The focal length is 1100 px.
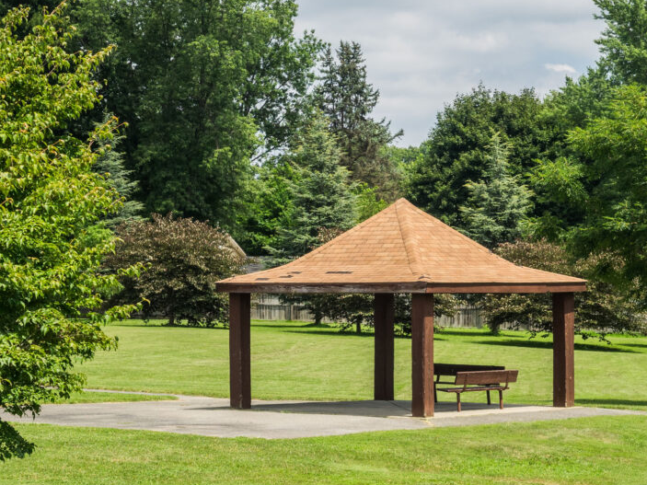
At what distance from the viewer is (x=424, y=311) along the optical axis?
21.8 meters

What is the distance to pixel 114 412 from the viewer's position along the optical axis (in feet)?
71.5

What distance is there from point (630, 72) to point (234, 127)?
2714 centimetres

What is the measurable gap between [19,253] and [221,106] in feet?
198

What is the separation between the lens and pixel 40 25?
9848mm

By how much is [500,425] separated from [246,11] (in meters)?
51.4

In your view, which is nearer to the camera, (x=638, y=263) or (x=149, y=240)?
(x=638, y=263)

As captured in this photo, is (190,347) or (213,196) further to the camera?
(213,196)

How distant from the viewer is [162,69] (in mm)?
68202

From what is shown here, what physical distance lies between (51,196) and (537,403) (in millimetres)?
20104

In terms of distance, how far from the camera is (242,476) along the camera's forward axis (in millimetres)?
15547

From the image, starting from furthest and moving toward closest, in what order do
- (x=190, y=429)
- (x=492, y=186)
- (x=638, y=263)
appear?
(x=492, y=186) > (x=638, y=263) > (x=190, y=429)

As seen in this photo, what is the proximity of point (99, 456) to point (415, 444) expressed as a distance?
5314 millimetres

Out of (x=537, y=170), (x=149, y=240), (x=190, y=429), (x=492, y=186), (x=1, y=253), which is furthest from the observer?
(x=492, y=186)

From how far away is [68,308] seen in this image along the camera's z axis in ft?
30.7

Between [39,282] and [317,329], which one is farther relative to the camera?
[317,329]

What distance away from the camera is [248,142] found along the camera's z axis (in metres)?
68.1

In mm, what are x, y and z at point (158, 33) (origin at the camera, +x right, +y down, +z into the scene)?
(-10354, -13136, 68753)

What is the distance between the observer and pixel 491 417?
22.3m

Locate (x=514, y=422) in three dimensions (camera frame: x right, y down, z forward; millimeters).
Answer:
(3678, 3474, 21412)

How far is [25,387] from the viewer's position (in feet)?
28.6

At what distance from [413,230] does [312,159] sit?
4190cm

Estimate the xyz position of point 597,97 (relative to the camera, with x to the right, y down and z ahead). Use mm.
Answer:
(18608, -9885, 75959)
